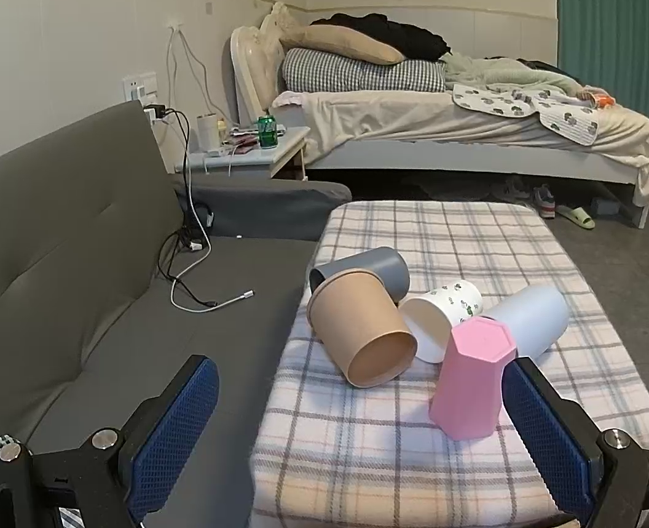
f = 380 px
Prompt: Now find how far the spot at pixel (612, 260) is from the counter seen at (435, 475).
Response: 1.594 m

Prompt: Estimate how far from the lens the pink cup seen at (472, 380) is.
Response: 0.257 m

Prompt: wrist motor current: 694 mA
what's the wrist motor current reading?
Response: 694 mA

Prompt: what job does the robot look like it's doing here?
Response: It looks set to pick up or tidy the cups lying on the table.

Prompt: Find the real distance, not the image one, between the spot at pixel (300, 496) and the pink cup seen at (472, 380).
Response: 0.163 m

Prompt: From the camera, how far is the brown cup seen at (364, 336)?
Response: 0.320 m

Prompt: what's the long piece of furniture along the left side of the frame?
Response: a grey sofa

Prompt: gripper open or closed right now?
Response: open

